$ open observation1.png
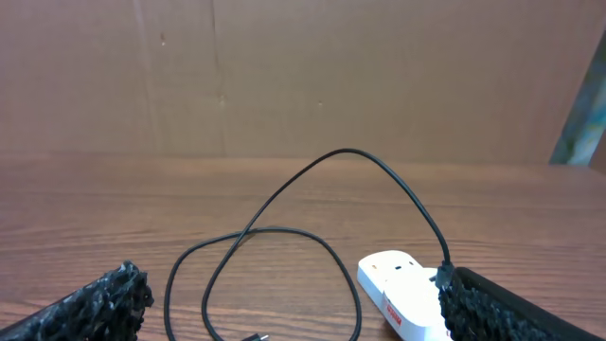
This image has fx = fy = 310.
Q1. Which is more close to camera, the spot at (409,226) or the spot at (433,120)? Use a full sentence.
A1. Out of the spot at (409,226) and the spot at (433,120), closest to the camera is the spot at (409,226).

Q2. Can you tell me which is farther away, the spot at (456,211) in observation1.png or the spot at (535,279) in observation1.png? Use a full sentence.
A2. Seen from the camera, of the spot at (456,211) in observation1.png and the spot at (535,279) in observation1.png the further one is the spot at (456,211) in observation1.png.

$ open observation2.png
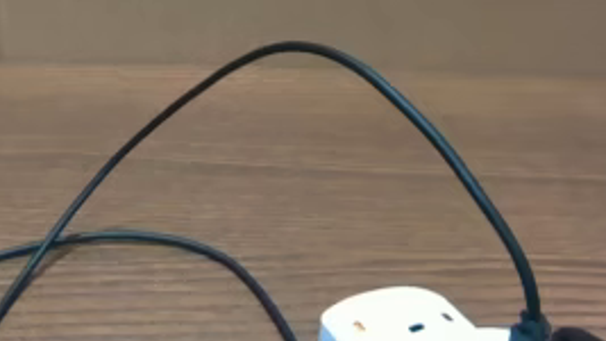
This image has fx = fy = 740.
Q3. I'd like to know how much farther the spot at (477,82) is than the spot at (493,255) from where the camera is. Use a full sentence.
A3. From the viewpoint, the spot at (477,82) is farther than the spot at (493,255) by approximately 20.1 centimetres.

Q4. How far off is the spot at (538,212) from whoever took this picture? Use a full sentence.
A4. The camera sees the spot at (538,212) at a depth of 47.5 centimetres.

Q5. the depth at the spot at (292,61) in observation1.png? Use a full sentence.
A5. Judging by eye, the spot at (292,61) in observation1.png is 56.7 centimetres from the camera.

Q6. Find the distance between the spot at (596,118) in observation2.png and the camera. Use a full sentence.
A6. From where the picture was taken, the spot at (596,118) in observation2.png is about 59.1 centimetres away.

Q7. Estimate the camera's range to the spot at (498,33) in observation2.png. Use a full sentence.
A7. The spot at (498,33) in observation2.png sits 64.4 centimetres from the camera.

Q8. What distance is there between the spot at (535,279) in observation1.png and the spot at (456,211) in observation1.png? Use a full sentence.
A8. The 3D distance between the spot at (535,279) in observation1.png and the spot at (456,211) in observation1.png comes to 13.7 centimetres.

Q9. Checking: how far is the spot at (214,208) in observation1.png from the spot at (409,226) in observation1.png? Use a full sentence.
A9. The Euclidean distance from the spot at (214,208) in observation1.png to the spot at (409,226) in observation1.png measures 28.5 centimetres.

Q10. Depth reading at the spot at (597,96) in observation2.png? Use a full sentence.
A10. The camera depth at the spot at (597,96) in observation2.png is 62.8 centimetres.

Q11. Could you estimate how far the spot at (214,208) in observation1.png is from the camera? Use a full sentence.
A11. The image puts the spot at (214,208) in observation1.png at a depth of 46.5 centimetres.

